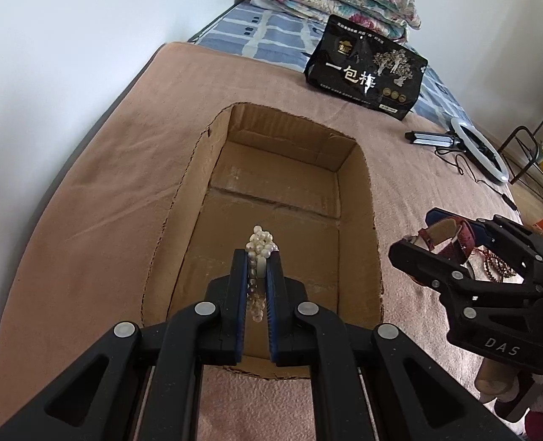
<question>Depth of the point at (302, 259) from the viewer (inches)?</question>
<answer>Around 10 in.</answer>
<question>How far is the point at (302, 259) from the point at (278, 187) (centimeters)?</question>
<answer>That's roughly 9 cm.</answer>
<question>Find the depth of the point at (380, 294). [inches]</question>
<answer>Roughly 8 in from the viewpoint.</answer>
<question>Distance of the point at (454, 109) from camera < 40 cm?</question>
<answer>No</answer>
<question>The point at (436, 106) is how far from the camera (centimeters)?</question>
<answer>Depth: 67 cm.</answer>
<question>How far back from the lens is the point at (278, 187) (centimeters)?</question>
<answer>Estimated at 30 cm.</answer>
